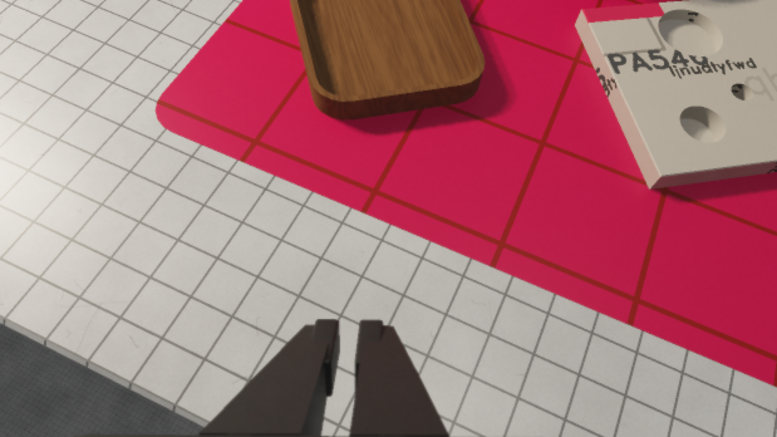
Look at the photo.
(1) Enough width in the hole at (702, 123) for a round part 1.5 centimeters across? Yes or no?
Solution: yes
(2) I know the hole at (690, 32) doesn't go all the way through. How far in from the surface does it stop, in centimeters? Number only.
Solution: 0.6
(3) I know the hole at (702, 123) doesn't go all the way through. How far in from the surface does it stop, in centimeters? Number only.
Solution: 0.9
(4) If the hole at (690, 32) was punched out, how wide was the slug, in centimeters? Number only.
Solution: 3.3
